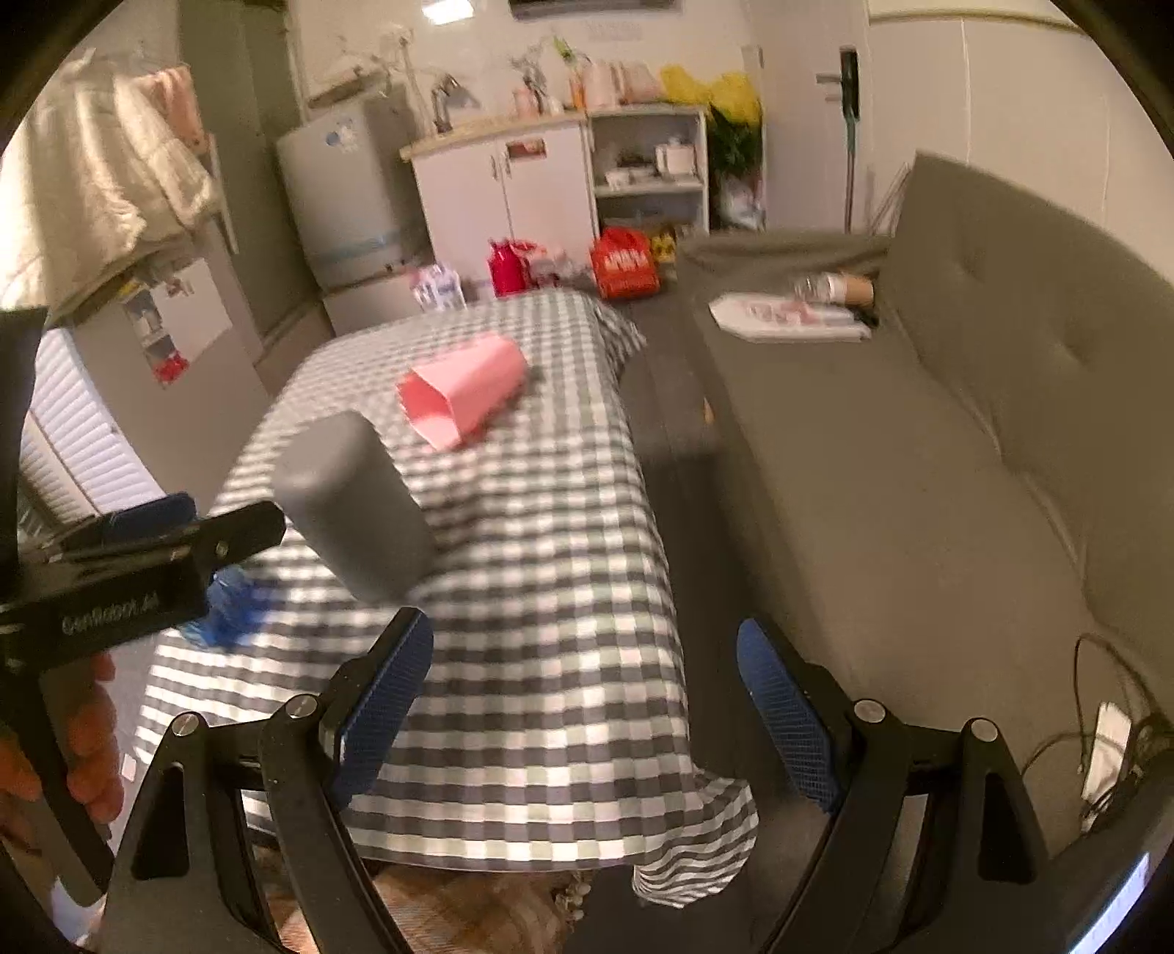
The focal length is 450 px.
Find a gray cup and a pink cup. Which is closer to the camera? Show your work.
Gray cup: pixel (340, 488), depth ≈ 19.6 cm
Pink cup: pixel (450, 395), depth ≈ 30.7 cm
Comparison: 19.6 < 30.7
Closer: gray cup
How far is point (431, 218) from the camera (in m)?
1.587
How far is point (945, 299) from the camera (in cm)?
62.5
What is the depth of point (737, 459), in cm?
72.1
